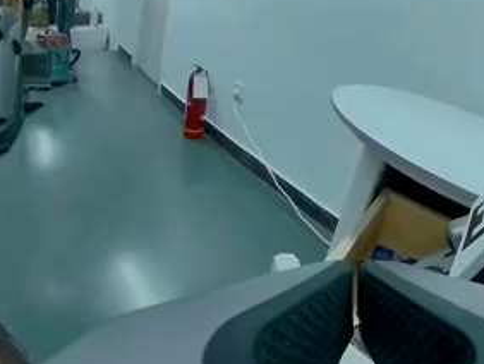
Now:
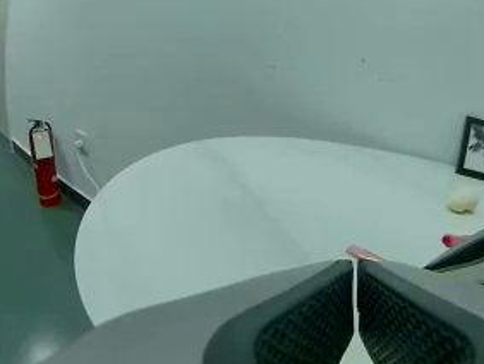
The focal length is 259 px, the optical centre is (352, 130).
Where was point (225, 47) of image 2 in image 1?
[391, 27]
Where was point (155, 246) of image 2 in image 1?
[389, 121]
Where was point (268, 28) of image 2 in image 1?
[430, 16]
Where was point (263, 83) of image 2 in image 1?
[420, 60]
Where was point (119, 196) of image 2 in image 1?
[347, 96]
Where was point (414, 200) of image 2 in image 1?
out of view
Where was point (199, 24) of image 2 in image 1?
[370, 7]
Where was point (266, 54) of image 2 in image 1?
[426, 36]
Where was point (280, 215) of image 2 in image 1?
[458, 133]
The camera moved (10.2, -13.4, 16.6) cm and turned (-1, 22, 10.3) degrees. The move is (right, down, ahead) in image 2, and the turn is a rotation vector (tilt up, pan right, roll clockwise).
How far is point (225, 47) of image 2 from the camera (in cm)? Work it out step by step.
In image 1: (391, 27)
Lens distortion: too large to triangulate
Depth ≈ 71.9 cm
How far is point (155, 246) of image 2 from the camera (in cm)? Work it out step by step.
In image 1: (389, 121)
Lens distortion: too large to triangulate
Depth ≈ 21.3 cm
